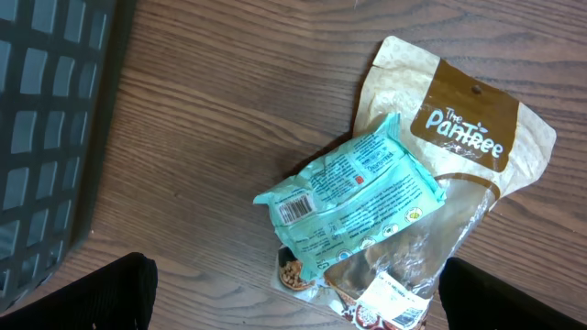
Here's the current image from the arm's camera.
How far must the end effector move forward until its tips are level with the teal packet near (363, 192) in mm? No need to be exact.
114
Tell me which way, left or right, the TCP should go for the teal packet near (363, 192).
right
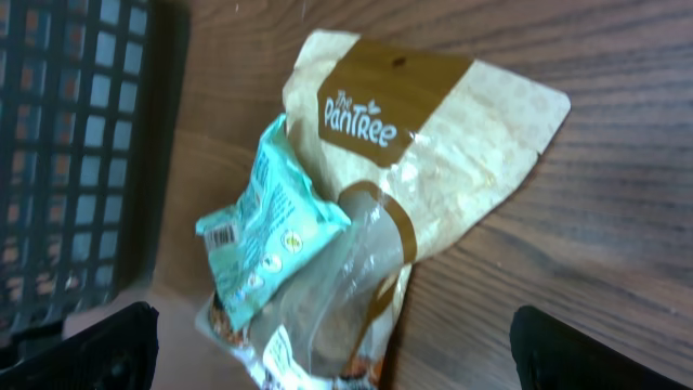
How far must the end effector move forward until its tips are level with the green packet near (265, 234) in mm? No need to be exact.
92
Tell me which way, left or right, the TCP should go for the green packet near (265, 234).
left
